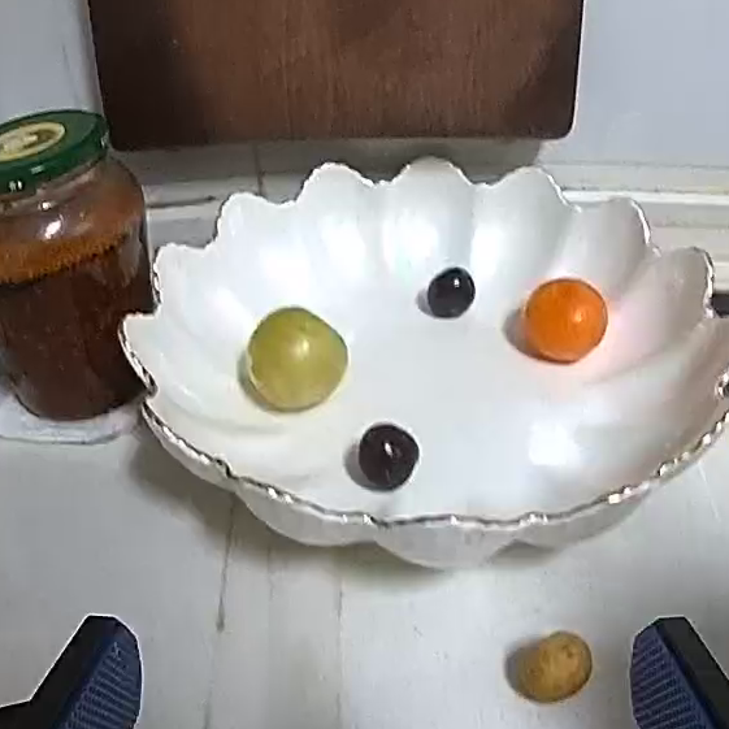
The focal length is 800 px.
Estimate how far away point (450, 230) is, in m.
0.472
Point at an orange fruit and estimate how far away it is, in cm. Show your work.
Position in the image: (567, 317)
Endpoints: (520, 305), (604, 337)
Apparent size = sqrt((604 - 520)^2 + (337 - 305)^2) = 90 px
Actual size ≈ 4.6 cm
Depth = focal length * actual size / apparent size = 800 * 4.6 / 90 = 40.9 cm
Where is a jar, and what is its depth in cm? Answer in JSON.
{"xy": [47, 263], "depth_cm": 33.4}
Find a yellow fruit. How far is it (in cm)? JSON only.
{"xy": [549, 667], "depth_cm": 27.2}
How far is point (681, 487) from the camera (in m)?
0.361
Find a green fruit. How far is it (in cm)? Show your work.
Position in the image: (298, 358)
Endpoints: (264, 407), (321, 320)
Apparent size = sqrt((321 - 264)^2 + (407 - 320)^2) = 104 px
Actual size ≈ 4.9 cm
Depth = focal length * actual size / apparent size = 800 * 4.9 / 104 = 37.7 cm
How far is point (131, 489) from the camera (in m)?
0.371
